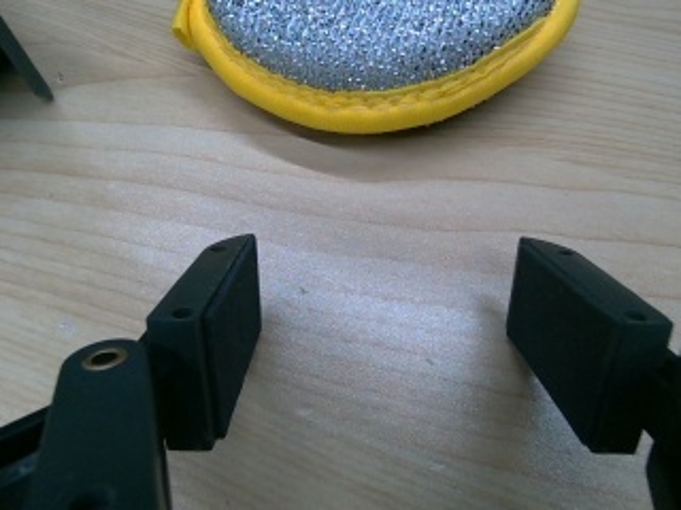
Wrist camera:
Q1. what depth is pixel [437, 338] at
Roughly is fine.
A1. Around 4 inches

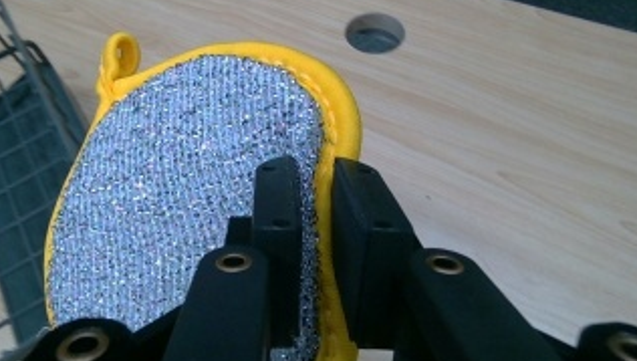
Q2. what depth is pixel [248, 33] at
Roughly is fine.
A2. Around 15 inches

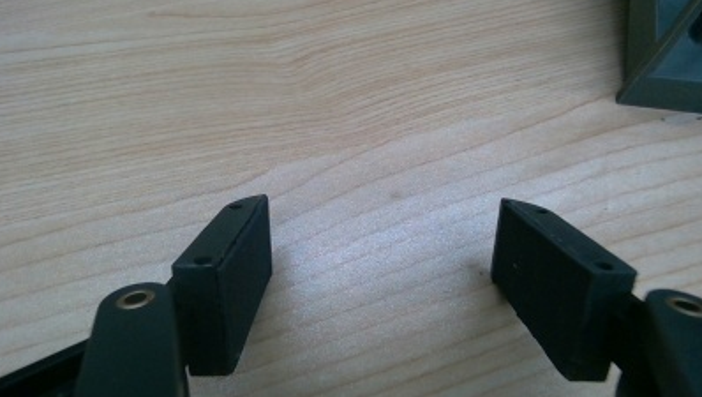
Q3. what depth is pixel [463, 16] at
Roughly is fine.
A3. Around 7 inches

